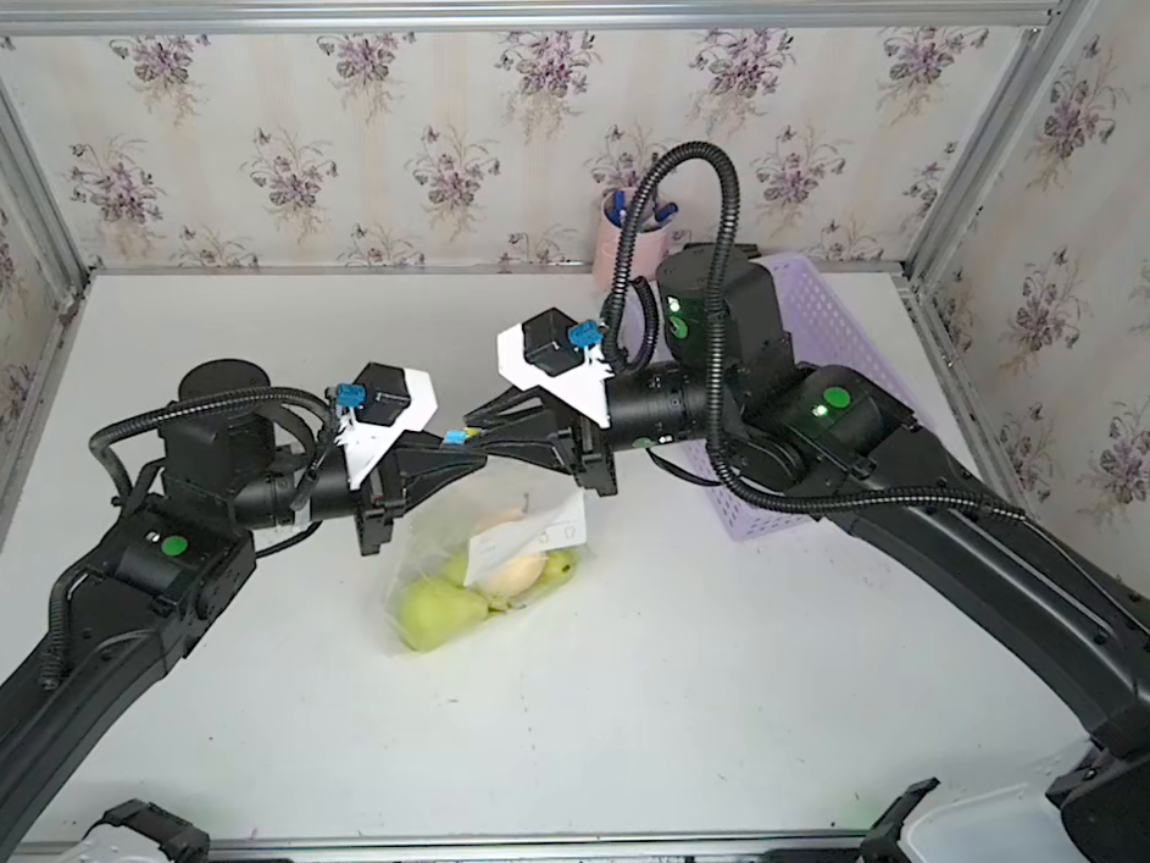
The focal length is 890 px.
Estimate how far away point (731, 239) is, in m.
0.495
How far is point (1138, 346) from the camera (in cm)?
89.6
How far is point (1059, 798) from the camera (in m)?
0.486
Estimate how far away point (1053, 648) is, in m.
0.449
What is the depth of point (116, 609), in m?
0.513
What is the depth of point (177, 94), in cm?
106.3
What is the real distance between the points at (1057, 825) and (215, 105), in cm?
103.5
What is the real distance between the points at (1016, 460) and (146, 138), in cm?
114.0
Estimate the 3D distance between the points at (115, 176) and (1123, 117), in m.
1.150
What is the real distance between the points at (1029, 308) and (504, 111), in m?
0.677
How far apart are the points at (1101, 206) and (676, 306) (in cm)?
69.2
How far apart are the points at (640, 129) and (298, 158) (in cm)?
43.6
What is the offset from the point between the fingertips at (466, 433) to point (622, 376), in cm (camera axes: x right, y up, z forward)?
10.2, 4.3, -6.4
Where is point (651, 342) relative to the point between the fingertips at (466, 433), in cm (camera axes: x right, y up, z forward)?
12.5, 6.5, -4.2
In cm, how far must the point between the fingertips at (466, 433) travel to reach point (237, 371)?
16.8
